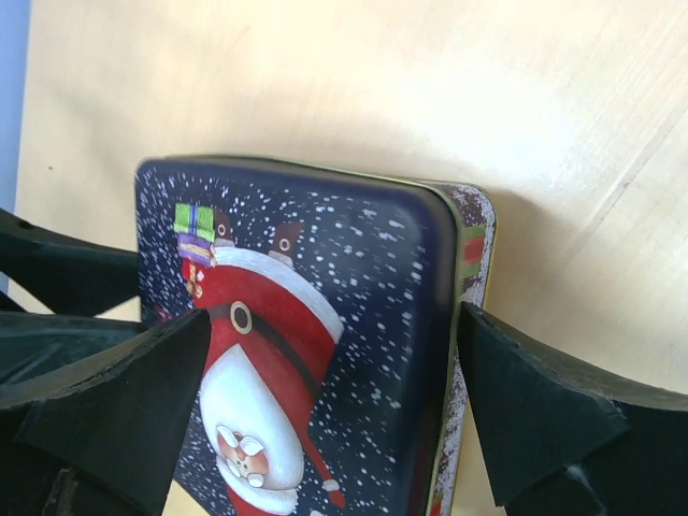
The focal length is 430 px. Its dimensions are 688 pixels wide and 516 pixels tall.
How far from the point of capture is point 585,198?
0.162 m

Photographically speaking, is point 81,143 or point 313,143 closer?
point 313,143

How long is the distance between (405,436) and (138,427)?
7.2cm

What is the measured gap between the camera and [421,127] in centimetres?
19.6

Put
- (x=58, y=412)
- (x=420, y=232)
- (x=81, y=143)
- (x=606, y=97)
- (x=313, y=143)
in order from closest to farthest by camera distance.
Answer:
(x=58, y=412), (x=420, y=232), (x=606, y=97), (x=313, y=143), (x=81, y=143)

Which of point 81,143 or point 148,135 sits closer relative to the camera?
point 148,135

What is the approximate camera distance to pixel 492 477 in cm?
11.3

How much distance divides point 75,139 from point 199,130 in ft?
0.620

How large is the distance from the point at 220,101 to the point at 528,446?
0.261 m

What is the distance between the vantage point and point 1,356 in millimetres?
185

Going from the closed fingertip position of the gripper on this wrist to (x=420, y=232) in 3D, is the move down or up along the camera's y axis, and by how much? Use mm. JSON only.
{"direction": "up", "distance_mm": 27}

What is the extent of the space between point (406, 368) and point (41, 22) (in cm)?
49.0

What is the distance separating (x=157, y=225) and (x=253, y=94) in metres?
0.107

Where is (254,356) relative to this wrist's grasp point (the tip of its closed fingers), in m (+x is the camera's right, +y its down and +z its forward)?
(-0.029, 0.016, 0.009)

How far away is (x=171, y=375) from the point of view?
11.7cm

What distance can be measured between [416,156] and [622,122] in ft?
0.270

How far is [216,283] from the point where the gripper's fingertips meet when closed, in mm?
52

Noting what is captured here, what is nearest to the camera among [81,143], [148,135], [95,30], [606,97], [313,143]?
[606,97]

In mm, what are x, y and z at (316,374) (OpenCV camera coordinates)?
(-10, 37, 139)

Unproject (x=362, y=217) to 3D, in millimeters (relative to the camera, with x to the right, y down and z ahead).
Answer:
(5, -12, 121)

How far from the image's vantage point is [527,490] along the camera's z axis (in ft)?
0.299

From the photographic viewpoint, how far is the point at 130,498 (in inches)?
3.75

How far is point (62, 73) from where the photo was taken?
0.391m

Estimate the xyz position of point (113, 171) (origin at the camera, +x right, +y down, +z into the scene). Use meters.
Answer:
(-0.201, -0.077, 0.363)

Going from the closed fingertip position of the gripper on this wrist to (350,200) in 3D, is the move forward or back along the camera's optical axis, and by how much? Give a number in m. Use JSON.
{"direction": "back", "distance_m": 0.026}

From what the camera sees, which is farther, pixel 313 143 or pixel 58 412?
pixel 313 143

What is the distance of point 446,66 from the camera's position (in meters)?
0.186
